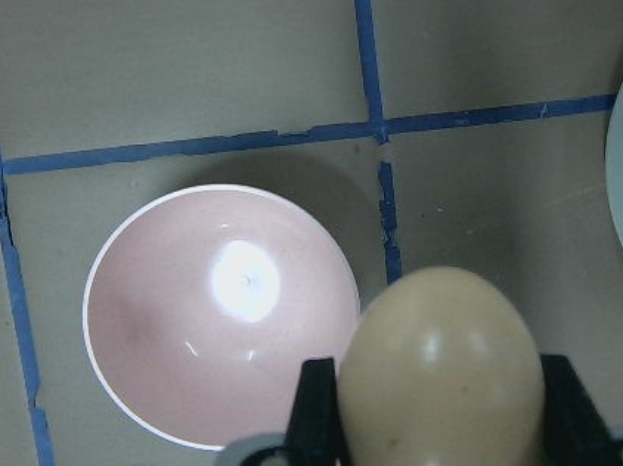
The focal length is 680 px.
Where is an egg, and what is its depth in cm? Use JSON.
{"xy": [440, 382], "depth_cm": 13.5}
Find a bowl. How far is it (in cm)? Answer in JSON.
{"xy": [220, 286], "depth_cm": 42.7}
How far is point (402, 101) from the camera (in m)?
0.42
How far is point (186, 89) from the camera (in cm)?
41.8
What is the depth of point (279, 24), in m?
0.42
